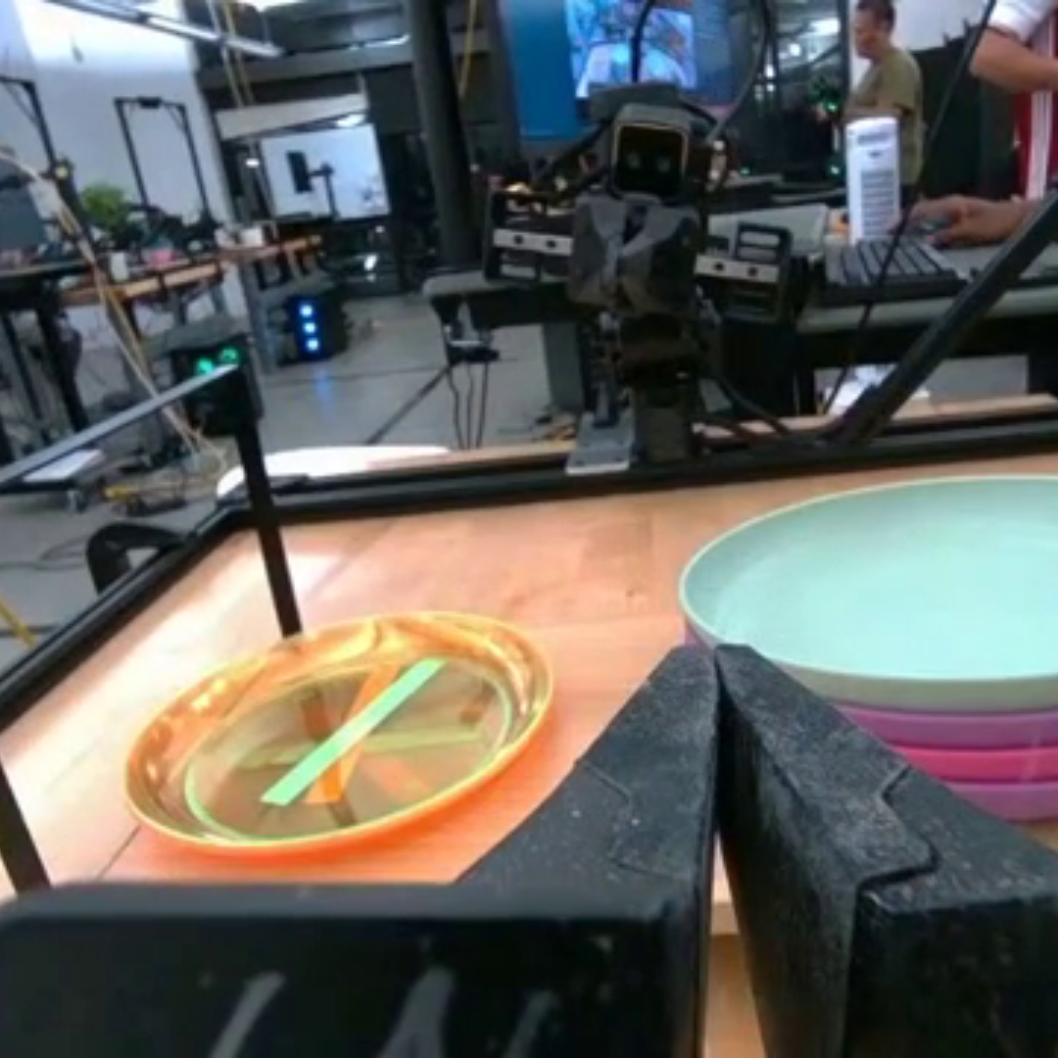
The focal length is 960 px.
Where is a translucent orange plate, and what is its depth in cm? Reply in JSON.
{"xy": [360, 724], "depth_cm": 37.7}
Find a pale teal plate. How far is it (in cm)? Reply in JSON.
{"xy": [959, 592], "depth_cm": 38.5}
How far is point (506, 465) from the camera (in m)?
0.806
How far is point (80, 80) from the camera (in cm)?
411.3
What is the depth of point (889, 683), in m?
0.257
